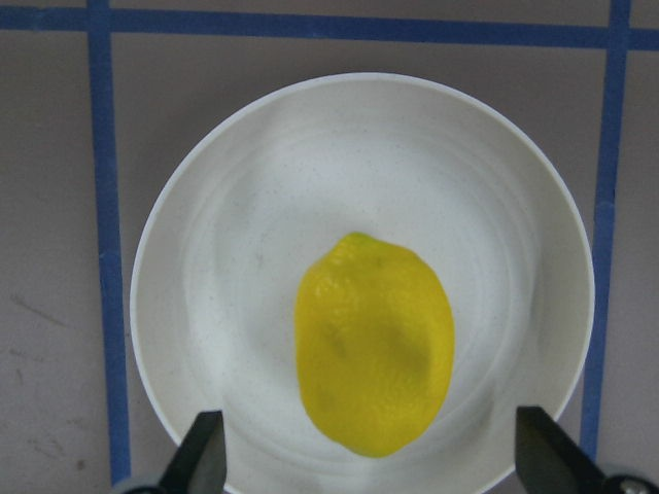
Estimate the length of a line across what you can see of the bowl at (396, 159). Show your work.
Actual size ~ 19.4 cm
Opposite edges: (132, 283), (592, 283)
Apparent size = 592 - 132 = 460 px
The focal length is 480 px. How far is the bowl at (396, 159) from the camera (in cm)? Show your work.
Distance = focal length * actual size / apparent size = 480 * 19.4 / 460 = 20.2 cm
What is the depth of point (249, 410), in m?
0.226
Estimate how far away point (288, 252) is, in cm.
22.1
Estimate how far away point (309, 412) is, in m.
0.181
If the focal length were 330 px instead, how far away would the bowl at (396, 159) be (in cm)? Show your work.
Distance = focal length * actual size / apparent size = 330 * 19.4 / 460 = 13.9 cm
